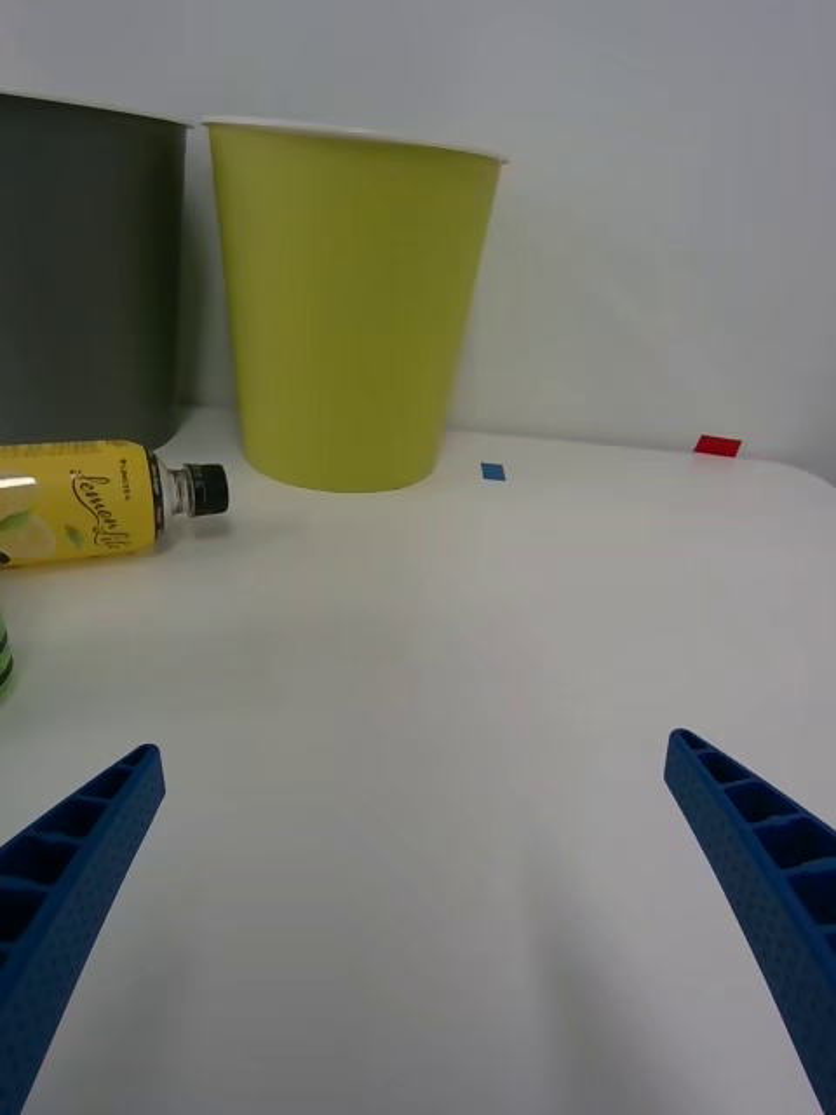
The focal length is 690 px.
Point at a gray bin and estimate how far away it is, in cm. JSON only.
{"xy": [87, 227], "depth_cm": 42.3}
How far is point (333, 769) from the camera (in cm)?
27.4
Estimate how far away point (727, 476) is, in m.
0.65
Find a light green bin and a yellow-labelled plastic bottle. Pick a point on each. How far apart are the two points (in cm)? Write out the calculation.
Light green bin: at (349, 291), depth ~ 43.2 cm
Yellow-labelled plastic bottle: at (53, 500), depth ~ 35.0 cm
Offset across the image ~ 20.1 cm
Depth offset = 43.2 - 35.0 = 8.2 cm
Straight-line distance = sqrt(offset across the image**2 + depth offset**2) = sqrt(20.1**2 + 8.2**2) = 21.7 cm
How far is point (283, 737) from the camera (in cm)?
28.7
